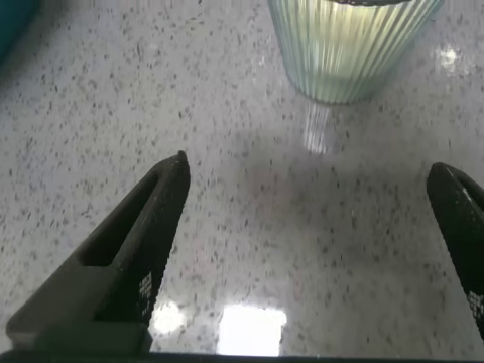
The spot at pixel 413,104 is 0.0 centimetres above the countertop.
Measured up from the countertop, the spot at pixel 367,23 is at 8.6 centimetres.
